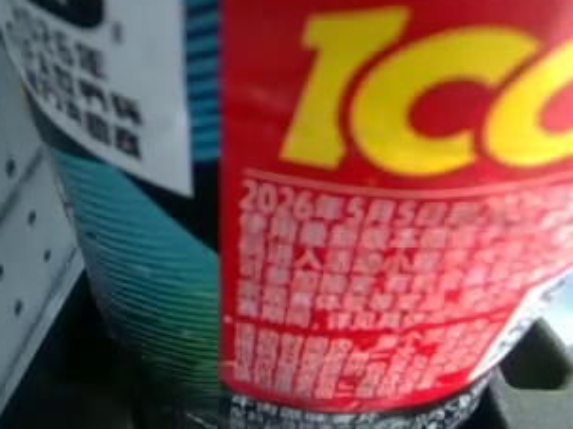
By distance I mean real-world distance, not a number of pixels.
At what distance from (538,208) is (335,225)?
15 mm

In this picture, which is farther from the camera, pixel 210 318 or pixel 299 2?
pixel 210 318

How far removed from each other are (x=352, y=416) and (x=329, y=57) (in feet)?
0.14

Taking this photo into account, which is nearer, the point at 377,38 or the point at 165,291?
the point at 377,38

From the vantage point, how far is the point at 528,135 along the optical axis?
0.136 ft

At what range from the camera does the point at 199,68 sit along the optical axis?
0.04m

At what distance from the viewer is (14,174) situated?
0.639 ft

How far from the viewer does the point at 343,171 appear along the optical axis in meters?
0.04

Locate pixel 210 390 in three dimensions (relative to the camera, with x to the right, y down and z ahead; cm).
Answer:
(-0.8, 1.9, 6.5)

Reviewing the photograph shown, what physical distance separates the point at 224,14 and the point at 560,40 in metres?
0.02

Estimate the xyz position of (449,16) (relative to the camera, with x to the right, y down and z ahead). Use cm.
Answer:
(0.9, -1.1, 3.5)

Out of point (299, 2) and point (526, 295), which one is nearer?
point (299, 2)

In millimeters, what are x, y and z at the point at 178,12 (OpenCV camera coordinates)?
(-6, -12, 36)

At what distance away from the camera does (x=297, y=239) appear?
0.155ft

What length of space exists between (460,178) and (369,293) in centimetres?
1.3

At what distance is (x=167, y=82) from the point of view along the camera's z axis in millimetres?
40

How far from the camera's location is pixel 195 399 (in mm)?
68

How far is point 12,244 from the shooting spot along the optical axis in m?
0.20

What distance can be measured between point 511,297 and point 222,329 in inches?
1.00

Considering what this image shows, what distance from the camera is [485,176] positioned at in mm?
43
